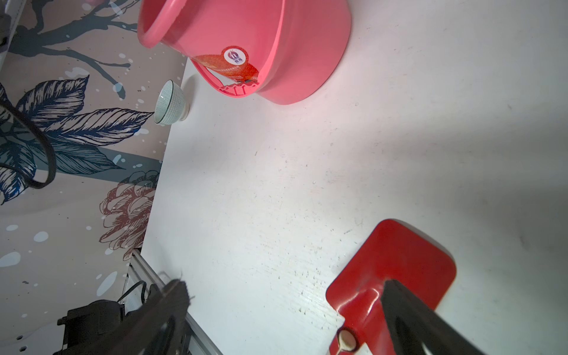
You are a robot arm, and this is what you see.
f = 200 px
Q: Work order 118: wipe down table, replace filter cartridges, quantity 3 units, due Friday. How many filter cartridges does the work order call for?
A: 3 units
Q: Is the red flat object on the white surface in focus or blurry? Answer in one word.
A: Focused
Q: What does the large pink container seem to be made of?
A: Smooth plastic
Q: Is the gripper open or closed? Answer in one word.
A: Open
Q: Say which is more distant from the camera: the red blade located at (390, 270) or the point at (209, 160).
A: point at (209, 160)
